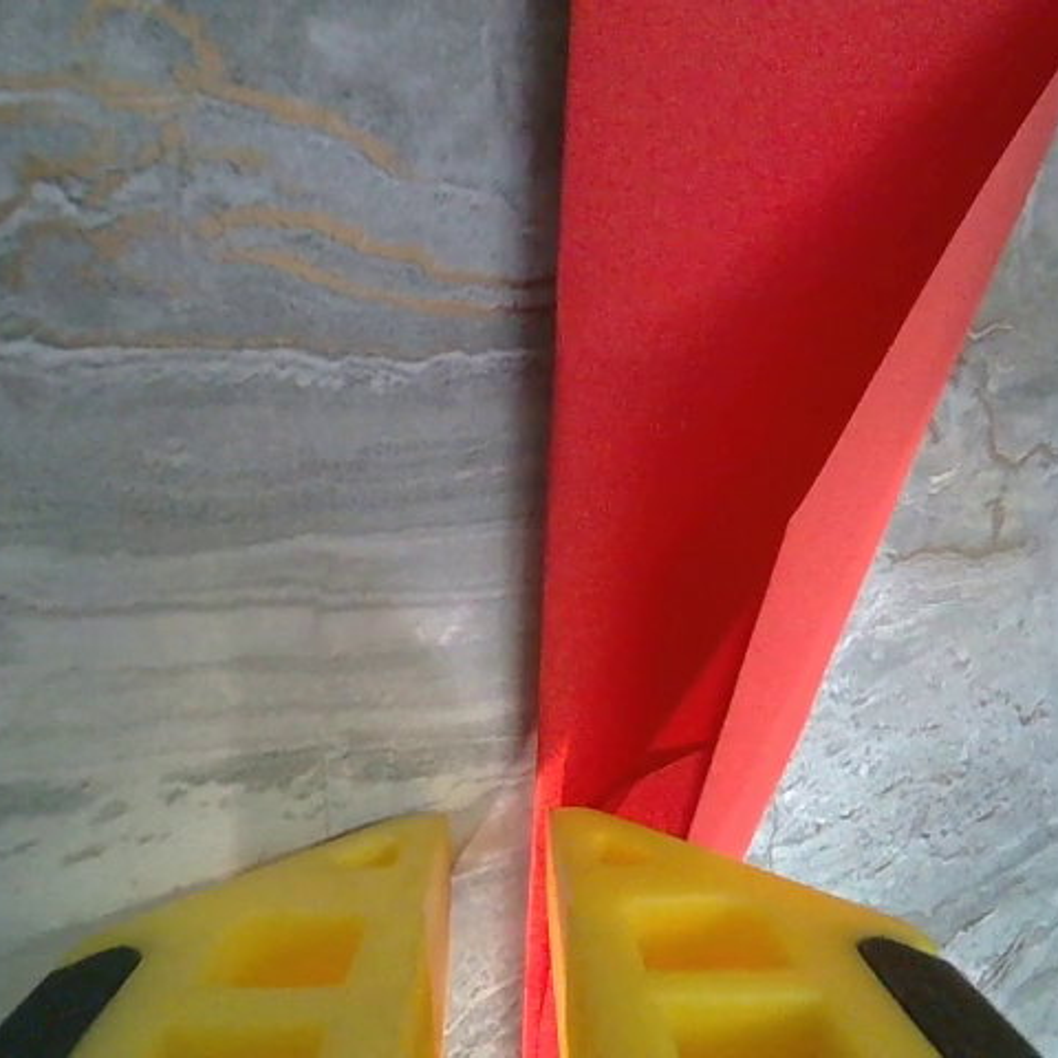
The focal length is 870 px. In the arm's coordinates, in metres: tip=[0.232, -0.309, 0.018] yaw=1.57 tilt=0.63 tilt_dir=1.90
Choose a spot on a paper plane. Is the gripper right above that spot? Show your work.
Paper plane: at (737, 329)
Spot straight below the gripper: (472, 837)
Offset right in the picture ~ 0.034 m
Offset up in the picture ~ 0.054 m
Picture right, in the arm's axes = (cos(yaw), sin(yaw)) = (cos(1.57), sin(1.57)) = (0.001, 1.000)
Picture up, in the arm's axes = (-sin(yaw), cos(yaw)) = (-1.000, 0.001)
Move = offset right * picture right + offset up * picture up = 0.034 * (0.001, 1.000) + 0.054 * (-1.000, 0.001) = (-0.054, 0.034) m
New position = tip + move = (0.232, -0.309) + (-0.054, 0.034) = (0.178, -0.275) m
Distance to move = sqrt((-0.054)**2 + 0.034**2) = 0.064 m
Lined up (within 0.02 m)? 0.064 >= 0.02, so no
